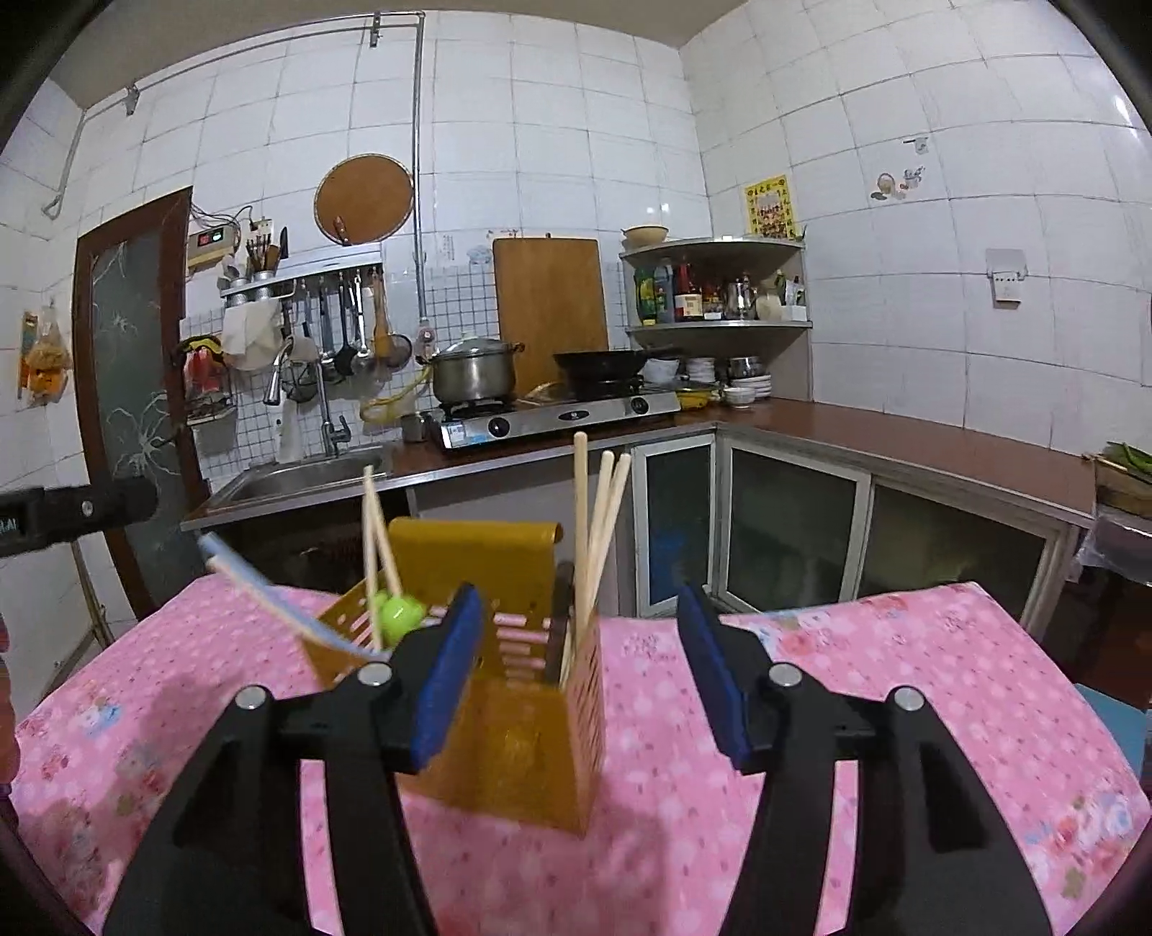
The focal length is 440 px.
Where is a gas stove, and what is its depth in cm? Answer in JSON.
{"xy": [513, 420], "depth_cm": 113.6}
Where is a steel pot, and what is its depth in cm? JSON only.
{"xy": [477, 369], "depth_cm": 117.9}
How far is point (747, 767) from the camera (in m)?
0.061
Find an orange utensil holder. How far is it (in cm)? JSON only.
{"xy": [522, 755], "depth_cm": 17.8}
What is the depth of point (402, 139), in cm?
122.1
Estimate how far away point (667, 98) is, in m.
1.595
